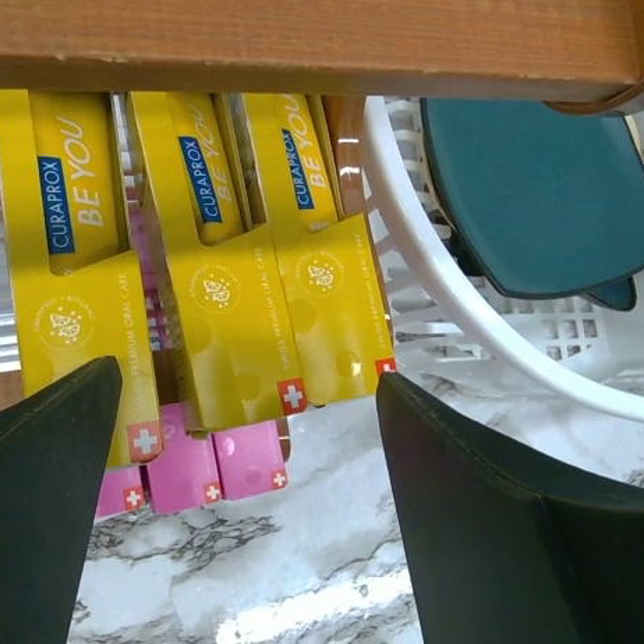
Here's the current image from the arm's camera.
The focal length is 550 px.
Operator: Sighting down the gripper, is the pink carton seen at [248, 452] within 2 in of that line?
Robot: No.
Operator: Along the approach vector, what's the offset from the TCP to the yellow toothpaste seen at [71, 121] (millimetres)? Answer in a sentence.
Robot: The forward offset of the yellow toothpaste seen at [71, 121] from the gripper's fingertips along the gripper's pointing direction is 76 mm.
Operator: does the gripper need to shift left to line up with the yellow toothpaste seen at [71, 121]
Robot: Yes.
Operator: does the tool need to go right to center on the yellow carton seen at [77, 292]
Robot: No.
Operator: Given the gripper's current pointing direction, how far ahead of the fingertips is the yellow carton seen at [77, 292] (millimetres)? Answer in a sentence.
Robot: The forward offset of the yellow carton seen at [77, 292] from the gripper's fingertips along the gripper's pointing direction is 24 mm.
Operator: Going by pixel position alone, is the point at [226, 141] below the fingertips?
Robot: No.
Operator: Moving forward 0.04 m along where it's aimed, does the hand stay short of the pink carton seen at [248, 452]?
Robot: Yes.
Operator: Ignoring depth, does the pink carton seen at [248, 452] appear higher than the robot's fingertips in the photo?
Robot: No.
